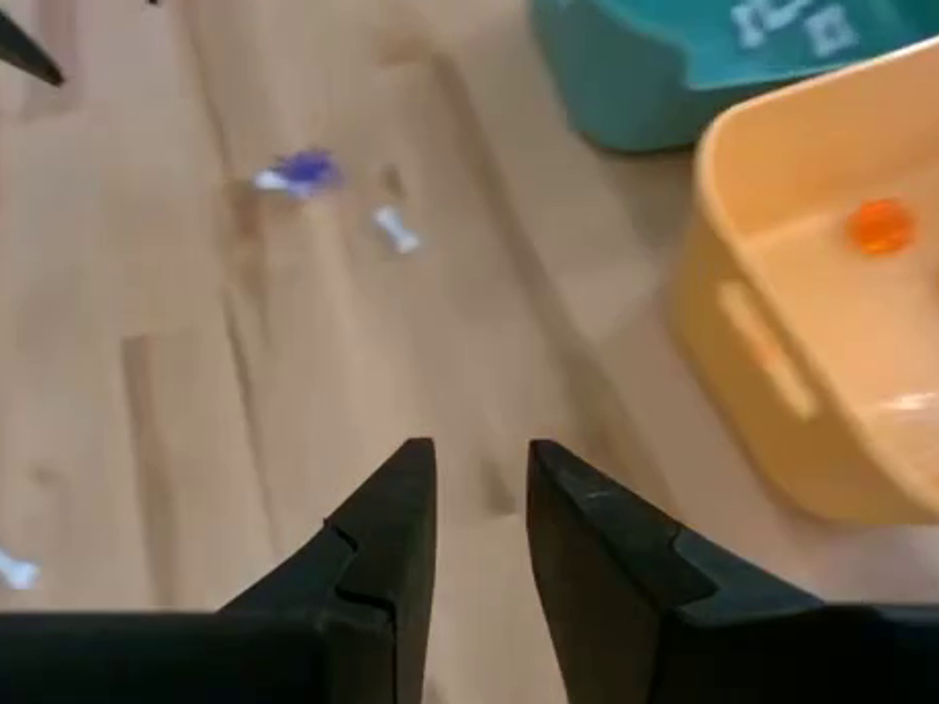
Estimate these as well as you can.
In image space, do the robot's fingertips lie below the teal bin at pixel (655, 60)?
Yes.

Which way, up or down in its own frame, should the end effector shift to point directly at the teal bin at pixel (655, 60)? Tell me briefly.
Shift up.

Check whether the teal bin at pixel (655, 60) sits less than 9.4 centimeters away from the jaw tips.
no

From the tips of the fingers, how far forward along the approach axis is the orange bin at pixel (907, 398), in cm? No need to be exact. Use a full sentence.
The fingertips would draw level with the orange bin at pixel (907, 398) after a forward move of 14 centimeters.

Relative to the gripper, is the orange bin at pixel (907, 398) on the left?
no

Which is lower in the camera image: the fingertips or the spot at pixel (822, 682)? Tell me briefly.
The spot at pixel (822, 682) is lower in the camera image.

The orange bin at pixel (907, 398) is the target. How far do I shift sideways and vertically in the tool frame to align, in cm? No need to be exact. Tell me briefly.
Go 17 centimeters right and 4 centimeters down.

